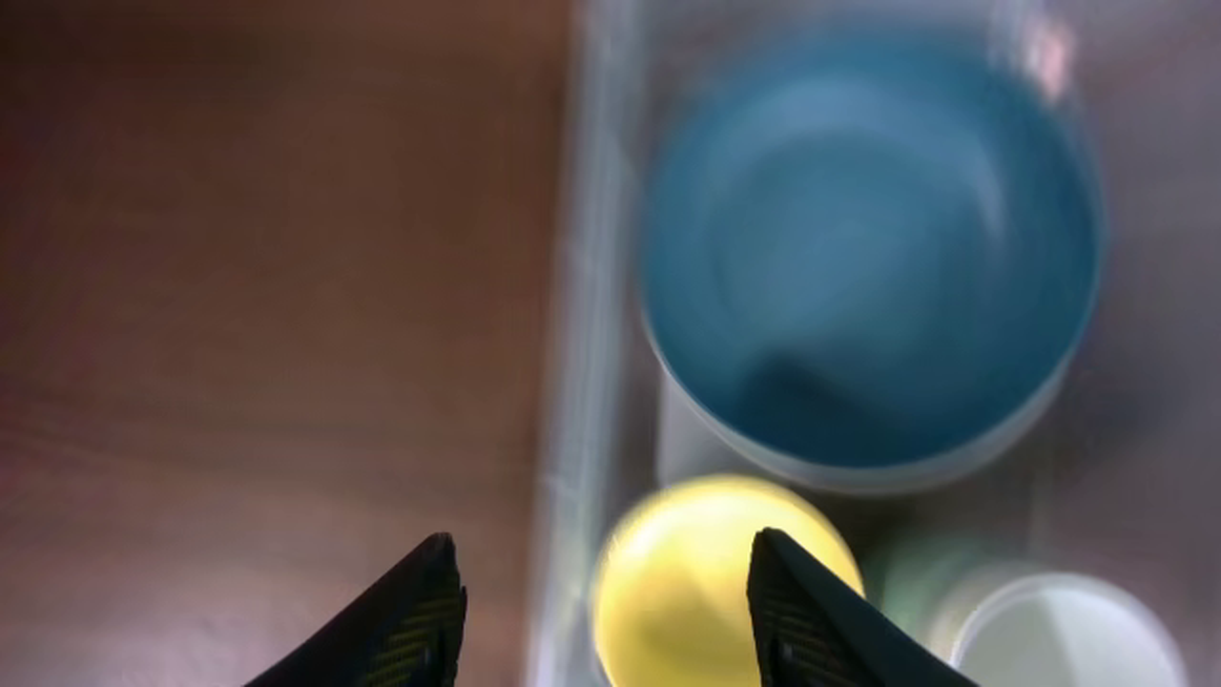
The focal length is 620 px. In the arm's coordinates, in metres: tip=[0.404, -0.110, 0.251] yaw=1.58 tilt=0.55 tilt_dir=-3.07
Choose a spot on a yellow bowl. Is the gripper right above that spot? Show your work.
Yellow bowl: at (672, 611)
Where the gripper would land: (625, 445)
Gap right in the picture ≈ 0.023 m
Gap up in the picture ≈ -0.076 m
Picture right, in the arm's axes = (cos(yaw), sin(yaw)) = (cos(1.58), sin(1.58)) = (-0.009, 1.000)
Picture up, in the arm's axes = (-sin(yaw), cos(yaw)) = (-1.000, -0.009)
Move = gap right × picture right + gap up × picture up = 0.023 × (-0.009, 1.000) + (-0.076) × (-1.000, -0.009) = (0.076, 0.024) m
Target = tip + move = (0.404, -0.110) + (0.076, 0.024) = (0.480, -0.086) m
Distance to move = √(0.076² + 0.024²) = 0.080 m
Lined up (within 0.02 m)? 0.080 ≥ 0.02, so no
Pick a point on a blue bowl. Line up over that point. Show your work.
Blue bowl: at (870, 247)
Where the gripper would land: (625, 445)
Gap right in the picture ≈ 0.129 m
Gap up in the picture ≈ 0.108 m
Picture right, in the arm's axes = (cos(yaw), sin(yaw)) = (cos(1.58), sin(1.58)) = (-0.009, 1.000)
Picture up, in the arm's axes = (-sin(yaw), cos(yaw)) = (-1.000, -0.009)
Move = gap right × picture right + gap up × picture up = 0.129 × (-0.009, 1.000) + 0.108 × (-1.000, -0.009) = (-0.109, 0.128) m
Target = tip + move = (0.404, -0.110) + (-0.109, 0.128) = (0.295, 0.018) m
Distance to move = √((-0.109)² + 0.128²) = 0.168 m
Already lined up (within 0.02 m)? 0.168 ≥ 0.02, so no
